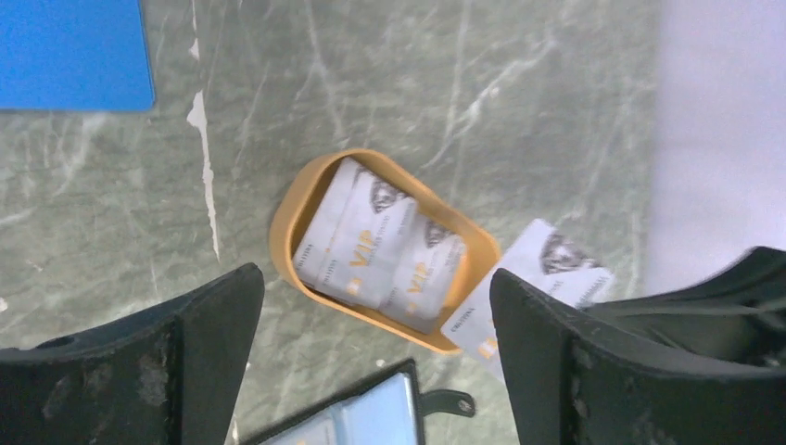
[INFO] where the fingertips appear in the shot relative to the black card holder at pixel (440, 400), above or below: above
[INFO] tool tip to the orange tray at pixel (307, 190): 10.4 cm
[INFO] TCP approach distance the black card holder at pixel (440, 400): 2.8 cm
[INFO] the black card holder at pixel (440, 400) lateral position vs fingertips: right 5.2 cm
